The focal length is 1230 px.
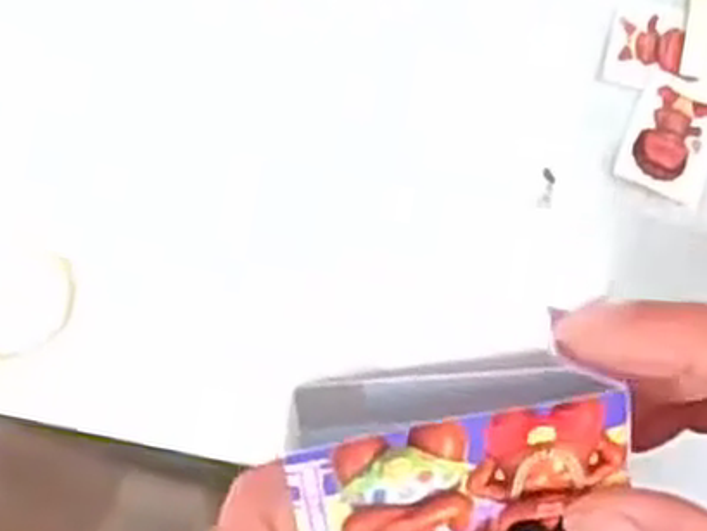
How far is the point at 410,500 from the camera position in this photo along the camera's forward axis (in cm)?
23.4

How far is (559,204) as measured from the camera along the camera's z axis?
0.409 m

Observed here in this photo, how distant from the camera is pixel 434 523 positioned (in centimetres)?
24.0

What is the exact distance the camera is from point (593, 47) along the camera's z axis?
40.8 cm

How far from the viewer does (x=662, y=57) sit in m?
0.409

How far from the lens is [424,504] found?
0.236m

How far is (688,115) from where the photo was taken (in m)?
0.409

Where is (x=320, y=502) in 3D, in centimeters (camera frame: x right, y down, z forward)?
(-0.6, 4.5, 23.3)

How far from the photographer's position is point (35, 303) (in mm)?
408

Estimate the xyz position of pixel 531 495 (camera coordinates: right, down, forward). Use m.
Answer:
(0.035, 0.045, 0.239)

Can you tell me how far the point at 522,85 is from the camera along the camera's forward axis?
0.410 metres

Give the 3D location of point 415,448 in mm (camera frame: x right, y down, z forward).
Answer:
(12, 34, 229)
